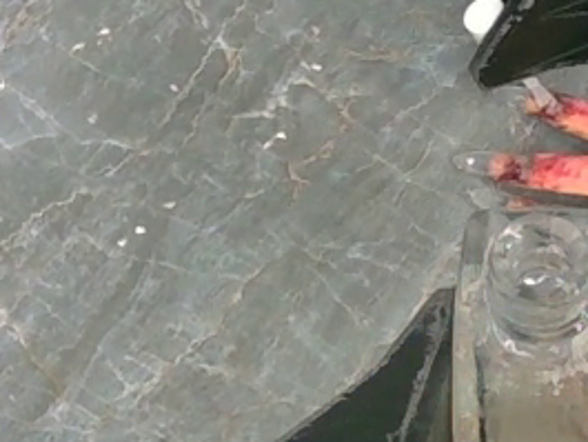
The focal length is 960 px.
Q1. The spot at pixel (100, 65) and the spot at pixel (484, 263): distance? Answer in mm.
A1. 280 millimetres or so.

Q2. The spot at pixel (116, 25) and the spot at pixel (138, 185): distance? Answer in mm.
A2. 63 millimetres or so.

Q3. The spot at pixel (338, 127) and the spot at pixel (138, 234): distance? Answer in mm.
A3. 82 millimetres or so.

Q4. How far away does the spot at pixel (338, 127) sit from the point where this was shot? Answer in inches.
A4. That's 14.9 inches.

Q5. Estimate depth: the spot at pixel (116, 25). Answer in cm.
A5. Somewhere near 38.7 centimetres.

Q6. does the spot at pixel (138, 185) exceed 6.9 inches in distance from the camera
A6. Yes

